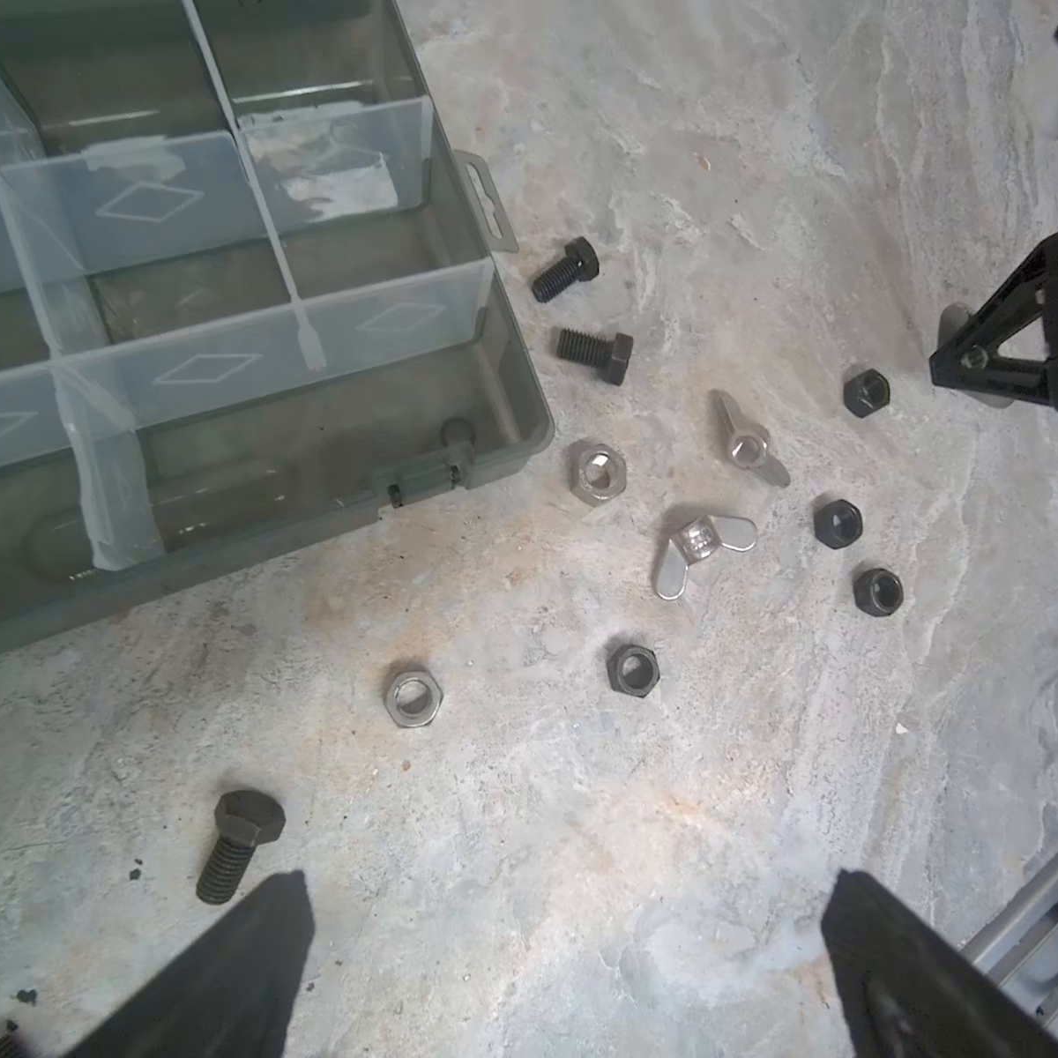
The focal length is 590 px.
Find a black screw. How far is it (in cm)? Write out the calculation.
Position in the image: (589, 350)
Endpoints: (558, 344), (629, 361)
Size in the image = √((629 - 558)² + (361 - 344)²) = 73 px
Real size ≈ 3.6 cm
Depth = focal length × real size / size in the image = 590 × 3.6 / 73 = 29.1 cm
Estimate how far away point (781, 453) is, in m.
0.314
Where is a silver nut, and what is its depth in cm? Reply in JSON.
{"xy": [600, 468], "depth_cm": 28.3}
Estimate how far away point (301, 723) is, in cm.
23.9
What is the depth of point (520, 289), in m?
0.290
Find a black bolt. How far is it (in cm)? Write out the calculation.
Position in the image: (577, 266)
Endpoints: (531, 286), (595, 253)
Size in the image = √((595 - 531)² + (286 - 253)²) = 72 px
Real size ≈ 3.4 cm
Depth = focal length × real size / size in the image = 590 × 3.4 / 72 = 27.9 cm
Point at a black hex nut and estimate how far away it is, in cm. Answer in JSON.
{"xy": [836, 519], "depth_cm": 31.2}
